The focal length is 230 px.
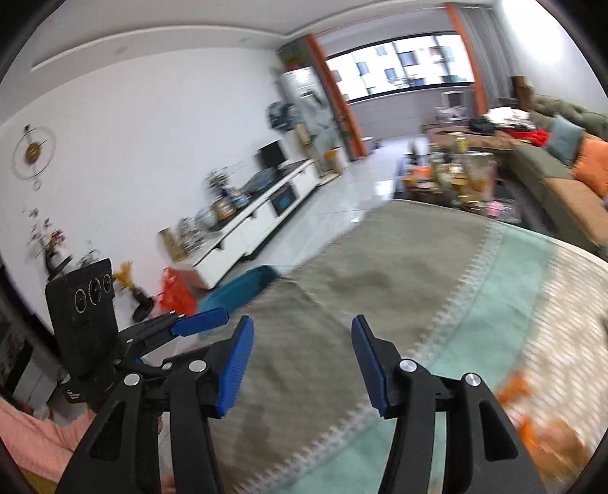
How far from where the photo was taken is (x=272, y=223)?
2.145 m

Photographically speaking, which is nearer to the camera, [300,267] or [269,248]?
[300,267]

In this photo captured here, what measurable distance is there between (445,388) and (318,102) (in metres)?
3.459

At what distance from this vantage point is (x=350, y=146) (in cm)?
318.4

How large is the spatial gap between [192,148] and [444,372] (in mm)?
2258

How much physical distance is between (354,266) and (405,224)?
111 mm

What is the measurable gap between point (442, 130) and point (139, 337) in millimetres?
2871

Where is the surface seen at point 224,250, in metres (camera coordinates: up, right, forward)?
(0.083, -0.583, 1.724)

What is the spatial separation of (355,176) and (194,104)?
206.5 cm

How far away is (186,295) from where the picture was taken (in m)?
1.580

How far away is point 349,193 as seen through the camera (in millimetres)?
2407

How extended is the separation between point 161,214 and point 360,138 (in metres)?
2.945

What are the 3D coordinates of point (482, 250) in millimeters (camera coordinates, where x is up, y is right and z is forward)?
(13, 214, 213)

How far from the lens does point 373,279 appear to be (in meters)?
0.256

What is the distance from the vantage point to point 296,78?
2.485m

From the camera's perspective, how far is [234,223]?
71.21 inches

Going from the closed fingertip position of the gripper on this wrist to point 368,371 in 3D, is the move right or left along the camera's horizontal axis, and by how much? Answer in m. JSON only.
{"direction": "right", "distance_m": 0.026}

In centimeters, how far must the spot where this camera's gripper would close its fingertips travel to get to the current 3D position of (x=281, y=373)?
11.0

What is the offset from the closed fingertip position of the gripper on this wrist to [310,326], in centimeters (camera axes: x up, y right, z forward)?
(-3.3, 1.0, 11.3)

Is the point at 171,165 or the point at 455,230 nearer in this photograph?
the point at 455,230

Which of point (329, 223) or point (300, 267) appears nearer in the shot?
point (300, 267)

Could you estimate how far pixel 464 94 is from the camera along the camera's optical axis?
2.220m

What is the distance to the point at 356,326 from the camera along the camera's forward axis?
11.1 cm

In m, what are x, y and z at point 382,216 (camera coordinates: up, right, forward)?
(0.075, 0.134, 0.363)

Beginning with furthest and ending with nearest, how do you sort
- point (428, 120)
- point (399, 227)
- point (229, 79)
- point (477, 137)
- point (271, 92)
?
point (428, 120) > point (271, 92) > point (229, 79) > point (477, 137) > point (399, 227)

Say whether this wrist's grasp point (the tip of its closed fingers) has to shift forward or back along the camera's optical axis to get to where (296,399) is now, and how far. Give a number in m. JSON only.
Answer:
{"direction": "forward", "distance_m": 0.054}

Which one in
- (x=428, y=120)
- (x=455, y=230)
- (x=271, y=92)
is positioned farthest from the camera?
(x=428, y=120)
